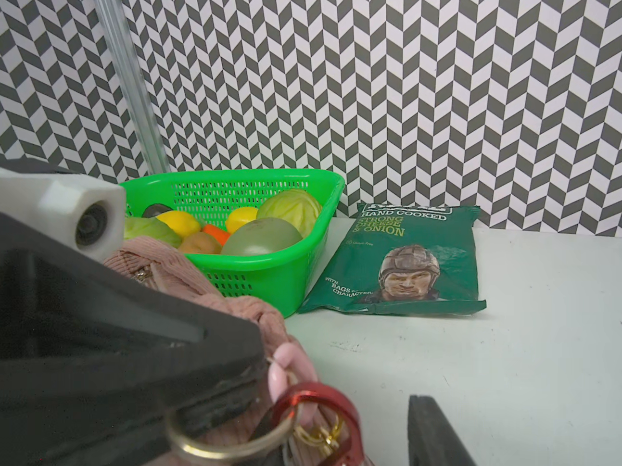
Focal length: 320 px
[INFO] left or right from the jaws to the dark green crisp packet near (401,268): right
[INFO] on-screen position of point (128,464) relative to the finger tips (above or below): below
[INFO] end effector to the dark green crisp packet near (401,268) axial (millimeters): 247
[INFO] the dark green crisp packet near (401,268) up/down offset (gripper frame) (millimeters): down: 116
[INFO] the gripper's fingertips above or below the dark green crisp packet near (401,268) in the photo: below
